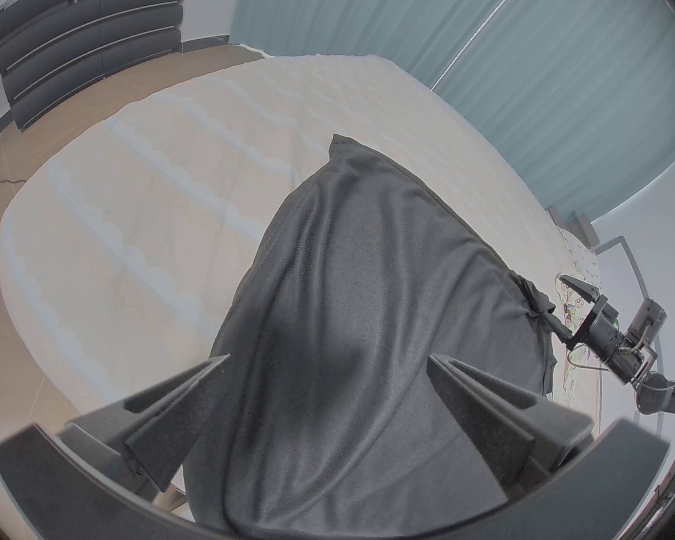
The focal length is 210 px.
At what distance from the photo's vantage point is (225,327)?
0.121m

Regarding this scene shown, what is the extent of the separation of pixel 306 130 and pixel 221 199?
0.525ft

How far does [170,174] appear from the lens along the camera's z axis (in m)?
0.141

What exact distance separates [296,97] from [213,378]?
14.37 inches

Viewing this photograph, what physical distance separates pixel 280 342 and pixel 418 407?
135mm

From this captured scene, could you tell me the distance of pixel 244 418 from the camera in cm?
10.9

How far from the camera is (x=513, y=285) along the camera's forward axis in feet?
1.004

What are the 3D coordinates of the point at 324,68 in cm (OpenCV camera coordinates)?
(-2.6, -47.3, 37.1)

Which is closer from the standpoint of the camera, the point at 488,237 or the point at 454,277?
the point at 454,277

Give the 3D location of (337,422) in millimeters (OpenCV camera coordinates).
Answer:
(1, 108, 133)

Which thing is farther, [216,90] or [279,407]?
[216,90]

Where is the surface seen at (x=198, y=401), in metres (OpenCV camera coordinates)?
(-0.053, 0.052, 0.065)

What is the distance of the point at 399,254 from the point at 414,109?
0.548m

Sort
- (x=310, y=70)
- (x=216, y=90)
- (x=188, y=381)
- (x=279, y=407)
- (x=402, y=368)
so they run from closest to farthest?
1. (x=188, y=381)
2. (x=279, y=407)
3. (x=402, y=368)
4. (x=216, y=90)
5. (x=310, y=70)

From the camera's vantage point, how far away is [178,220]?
13.5cm

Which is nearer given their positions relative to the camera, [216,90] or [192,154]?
[192,154]

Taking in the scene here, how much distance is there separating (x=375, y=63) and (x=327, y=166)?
2.740 feet

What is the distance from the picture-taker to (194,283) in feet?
0.417

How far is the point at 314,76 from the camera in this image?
0.325 meters

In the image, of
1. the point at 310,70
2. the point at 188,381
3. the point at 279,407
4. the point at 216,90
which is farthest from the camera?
the point at 310,70

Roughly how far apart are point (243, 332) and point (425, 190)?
0.930ft

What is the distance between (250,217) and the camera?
6.47 inches

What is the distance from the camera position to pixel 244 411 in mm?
110
